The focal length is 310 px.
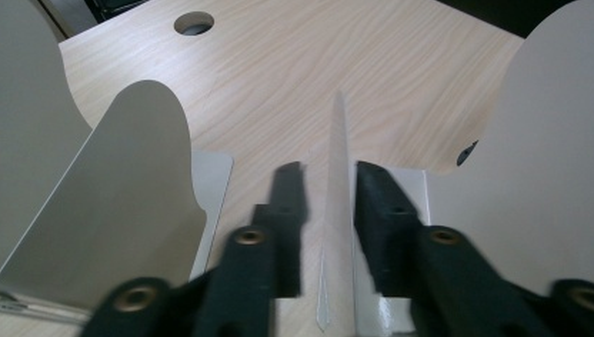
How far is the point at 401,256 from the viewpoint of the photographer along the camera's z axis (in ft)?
0.255

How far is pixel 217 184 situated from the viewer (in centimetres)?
26.6

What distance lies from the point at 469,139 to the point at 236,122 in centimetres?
22.5

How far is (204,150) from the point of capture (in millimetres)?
285

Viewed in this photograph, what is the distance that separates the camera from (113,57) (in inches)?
13.72

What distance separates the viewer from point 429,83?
333 mm

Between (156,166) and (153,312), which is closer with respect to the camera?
(153,312)

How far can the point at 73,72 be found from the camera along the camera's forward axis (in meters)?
0.336

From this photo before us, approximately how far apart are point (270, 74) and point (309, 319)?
0.243 metres

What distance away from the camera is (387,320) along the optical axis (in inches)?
8.29

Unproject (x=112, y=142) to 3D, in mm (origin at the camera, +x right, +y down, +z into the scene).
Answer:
(-61, -9, 101)

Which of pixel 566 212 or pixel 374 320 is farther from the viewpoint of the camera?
pixel 374 320

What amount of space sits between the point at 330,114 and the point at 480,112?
154 mm

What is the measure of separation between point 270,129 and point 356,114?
0.283 ft

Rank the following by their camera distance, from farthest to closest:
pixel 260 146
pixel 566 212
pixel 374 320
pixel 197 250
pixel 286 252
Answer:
1. pixel 260 146
2. pixel 197 250
3. pixel 374 320
4. pixel 566 212
5. pixel 286 252

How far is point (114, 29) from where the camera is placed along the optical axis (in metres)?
0.375

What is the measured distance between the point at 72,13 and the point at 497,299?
1655mm

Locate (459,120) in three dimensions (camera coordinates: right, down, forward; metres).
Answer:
(0.161, -0.048, 0.307)

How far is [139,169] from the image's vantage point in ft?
0.419

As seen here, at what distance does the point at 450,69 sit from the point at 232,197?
278 mm

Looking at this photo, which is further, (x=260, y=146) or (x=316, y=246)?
(x=260, y=146)

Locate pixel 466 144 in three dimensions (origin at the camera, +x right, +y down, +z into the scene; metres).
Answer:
(0.160, -0.022, 0.291)

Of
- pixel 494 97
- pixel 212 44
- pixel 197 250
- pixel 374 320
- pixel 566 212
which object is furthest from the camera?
pixel 212 44
